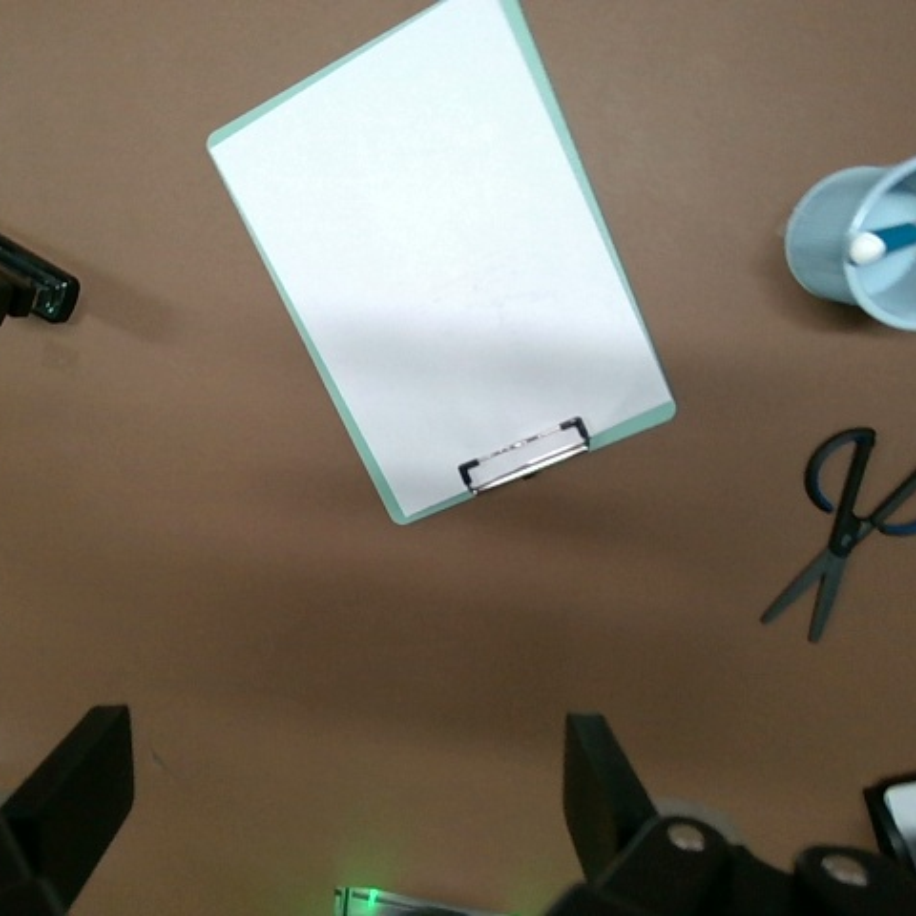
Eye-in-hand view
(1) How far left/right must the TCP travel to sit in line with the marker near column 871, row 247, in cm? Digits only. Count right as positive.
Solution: +24.4
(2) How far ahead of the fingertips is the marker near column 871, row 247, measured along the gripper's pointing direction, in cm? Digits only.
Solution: 21.3
